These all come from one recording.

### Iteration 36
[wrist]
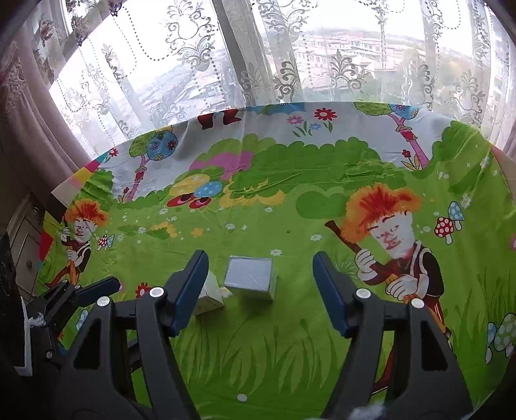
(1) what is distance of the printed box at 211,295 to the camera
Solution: 174 millimetres
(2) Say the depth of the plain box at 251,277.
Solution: 172 millimetres
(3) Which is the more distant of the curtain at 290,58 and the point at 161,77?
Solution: The point at 161,77

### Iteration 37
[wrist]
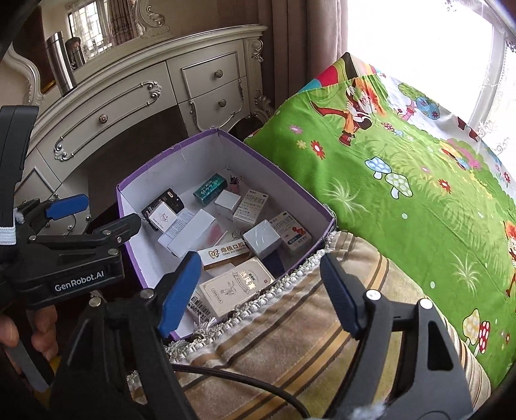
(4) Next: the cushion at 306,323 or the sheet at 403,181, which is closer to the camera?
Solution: The cushion
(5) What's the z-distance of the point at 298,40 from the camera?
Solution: 497 millimetres
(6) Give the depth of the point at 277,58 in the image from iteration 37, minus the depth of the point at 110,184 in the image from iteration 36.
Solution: 165 millimetres
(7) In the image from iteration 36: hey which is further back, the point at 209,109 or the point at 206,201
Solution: The point at 209,109
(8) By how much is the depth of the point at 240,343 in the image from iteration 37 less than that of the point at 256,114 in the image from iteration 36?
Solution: 284 millimetres
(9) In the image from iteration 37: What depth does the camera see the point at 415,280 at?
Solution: 181 millimetres
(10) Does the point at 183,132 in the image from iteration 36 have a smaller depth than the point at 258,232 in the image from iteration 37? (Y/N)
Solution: N
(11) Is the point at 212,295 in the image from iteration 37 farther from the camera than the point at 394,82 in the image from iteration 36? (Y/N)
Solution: N
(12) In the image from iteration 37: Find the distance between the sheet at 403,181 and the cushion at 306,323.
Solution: 298 millimetres
